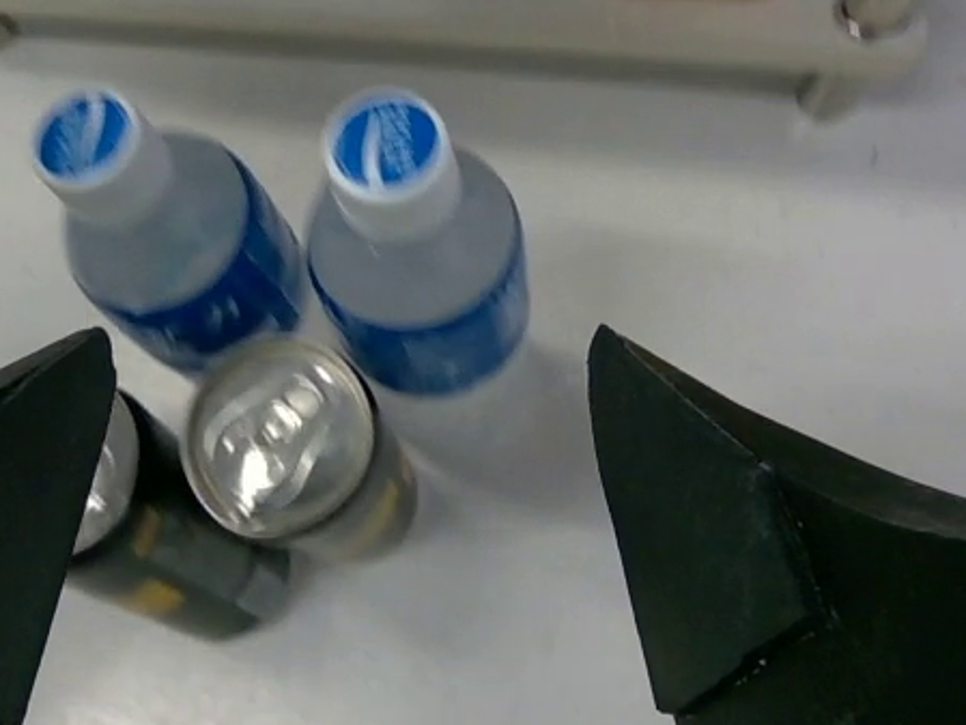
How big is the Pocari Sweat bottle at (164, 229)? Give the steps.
Physical size ≈ 8.7 cm
Edge pixels: (71, 95), (241, 338)
Size in pixels = √((241 - 71)² + (338 - 95)²) = 297 px
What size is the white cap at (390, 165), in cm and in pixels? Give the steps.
Physical size ≈ 3.7 cm
Edge pixels: (367, 94), (414, 237)
Size in pixels = √((414 - 367)² + (237 - 94)²) = 151 px
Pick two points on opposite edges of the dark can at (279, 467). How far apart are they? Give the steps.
Physical size ≈ 5.4 cm
Edge pixels: (206, 509), (377, 413)
Size in pixels = √((377 - 206)² + (509 - 413)²) = 196 px
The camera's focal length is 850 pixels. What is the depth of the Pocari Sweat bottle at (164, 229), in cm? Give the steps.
Distance from the camera = focal length · physical size / size in pixels = 850 · 8.7 / 297 = 24.9 cm
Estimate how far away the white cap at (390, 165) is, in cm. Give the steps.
Distance from the camera = focal length · physical size / size in pixels = 850 · 3.7 / 151 = 20.8 cm
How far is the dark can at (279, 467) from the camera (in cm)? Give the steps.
Distance from the camera = focal length · physical size / size in pixels = 850 · 5.4 / 196 = 23.4 cm
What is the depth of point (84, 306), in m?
0.435
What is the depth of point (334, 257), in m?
0.229
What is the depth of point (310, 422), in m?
0.239
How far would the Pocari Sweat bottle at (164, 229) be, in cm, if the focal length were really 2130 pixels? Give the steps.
Distance from the camera = focal length · physical size / size in pixels = 2130 · 8.7 / 297 = 62.4 cm
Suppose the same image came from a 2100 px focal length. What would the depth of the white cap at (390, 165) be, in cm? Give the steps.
Distance from the camera = focal length · physical size / size in pixels = 2100 · 3.7 / 151 = 51.5 cm
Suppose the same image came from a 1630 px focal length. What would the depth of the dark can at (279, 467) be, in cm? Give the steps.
Distance from the camera = focal length · physical size / size in pixels = 1630 · 5.4 / 196 = 44.9 cm
